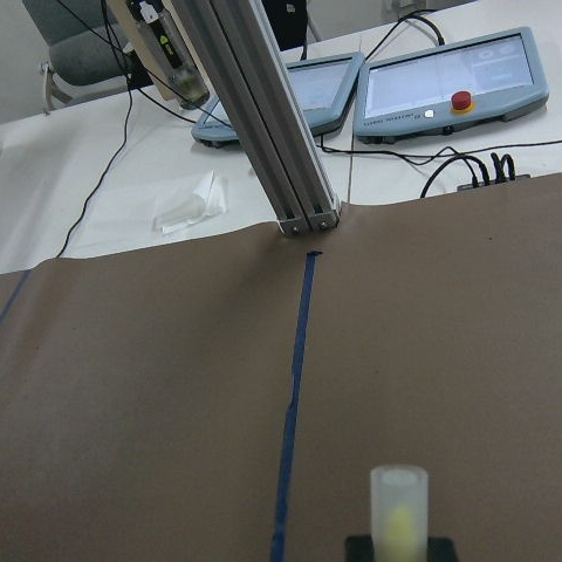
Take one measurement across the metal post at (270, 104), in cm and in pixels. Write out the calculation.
Actual span ≈ 6.4 cm
Edges: (232, 123), (293, 94)
Span in the image = √((293 − 232)² + (123 − 94)²) = 68 px
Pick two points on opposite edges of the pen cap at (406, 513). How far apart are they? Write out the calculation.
Actual span ≈ 1.5 cm
Edges: (371, 513), (426, 513)
Span in the image = 426 − 371 = 55 px
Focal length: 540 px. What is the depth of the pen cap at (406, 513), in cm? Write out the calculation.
Depth = focal length × actual span / span in the image = 540 × 1.5 / 55 = 14.7 cm
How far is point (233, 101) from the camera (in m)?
0.482
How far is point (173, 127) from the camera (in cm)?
109.3
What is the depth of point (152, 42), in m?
1.020
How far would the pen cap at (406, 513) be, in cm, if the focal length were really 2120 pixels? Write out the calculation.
Depth = focal length × actual span / span in the image = 2120 × 1.5 / 55 = 57.8 cm
